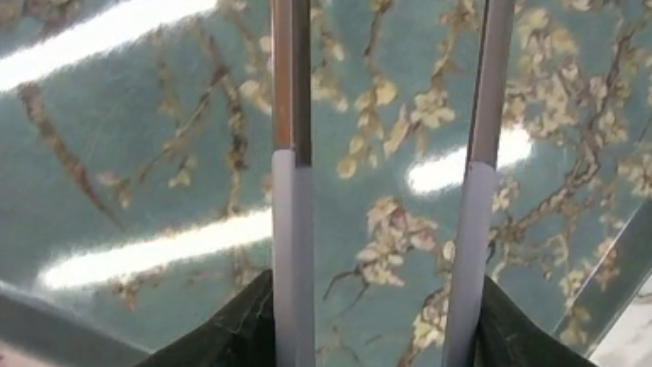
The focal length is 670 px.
Input: How far is the blossom-patterned tray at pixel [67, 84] from the end of the gripper fingers?
Output: 15.7 centimeters.
